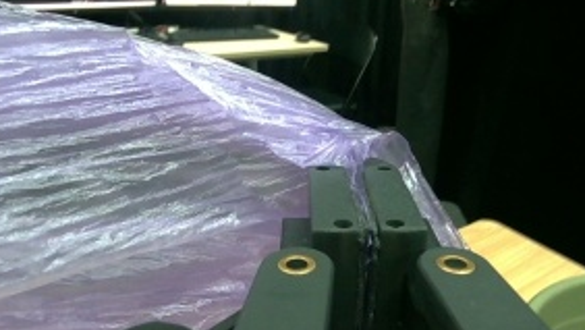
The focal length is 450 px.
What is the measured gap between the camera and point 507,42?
1378mm

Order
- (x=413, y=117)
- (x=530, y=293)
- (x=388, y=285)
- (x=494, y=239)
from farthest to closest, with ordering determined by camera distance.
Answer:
(x=413, y=117)
(x=494, y=239)
(x=530, y=293)
(x=388, y=285)

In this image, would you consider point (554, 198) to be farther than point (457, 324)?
Yes

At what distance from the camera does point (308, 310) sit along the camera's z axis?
6.3cm

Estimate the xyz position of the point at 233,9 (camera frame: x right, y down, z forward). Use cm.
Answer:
(-26.7, -71.0, 210.6)

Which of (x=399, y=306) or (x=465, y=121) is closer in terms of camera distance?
(x=399, y=306)

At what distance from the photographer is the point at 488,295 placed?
2.50 inches

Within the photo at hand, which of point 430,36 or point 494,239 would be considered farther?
point 430,36

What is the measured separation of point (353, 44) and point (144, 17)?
3.082 ft

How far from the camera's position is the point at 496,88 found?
143.3 cm

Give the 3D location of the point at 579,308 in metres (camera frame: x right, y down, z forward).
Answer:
(0.192, 0.095, 0.284)

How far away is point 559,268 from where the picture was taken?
0.61 metres

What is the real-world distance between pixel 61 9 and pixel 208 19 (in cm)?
61.1

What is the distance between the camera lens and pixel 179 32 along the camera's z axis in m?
1.84

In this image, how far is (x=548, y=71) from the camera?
1276 mm

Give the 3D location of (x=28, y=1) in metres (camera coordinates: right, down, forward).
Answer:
(-0.894, -0.554, 1.585)

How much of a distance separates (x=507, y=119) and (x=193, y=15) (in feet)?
4.42

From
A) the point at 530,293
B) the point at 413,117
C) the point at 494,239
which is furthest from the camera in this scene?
the point at 413,117

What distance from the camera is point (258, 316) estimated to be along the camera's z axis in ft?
0.20

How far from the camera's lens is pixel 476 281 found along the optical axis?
0.07 m

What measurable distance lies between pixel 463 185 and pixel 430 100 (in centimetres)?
33.4

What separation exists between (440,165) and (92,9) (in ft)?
4.63

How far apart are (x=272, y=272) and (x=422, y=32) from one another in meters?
1.58
